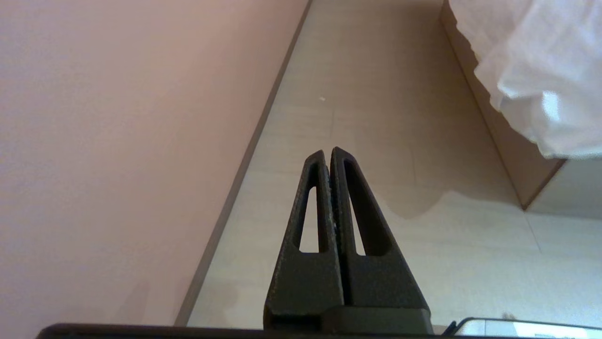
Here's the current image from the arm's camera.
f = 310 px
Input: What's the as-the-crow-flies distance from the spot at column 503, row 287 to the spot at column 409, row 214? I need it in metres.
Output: I get 0.287 m.
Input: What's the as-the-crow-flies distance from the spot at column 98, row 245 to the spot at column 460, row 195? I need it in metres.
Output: I get 0.943 m.
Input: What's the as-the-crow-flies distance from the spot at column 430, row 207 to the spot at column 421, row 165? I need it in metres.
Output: I get 0.175 m.
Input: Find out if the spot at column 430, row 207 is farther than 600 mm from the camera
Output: yes
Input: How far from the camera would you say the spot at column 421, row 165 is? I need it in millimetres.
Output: It's 1041 mm away.
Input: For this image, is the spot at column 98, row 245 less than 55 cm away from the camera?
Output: yes
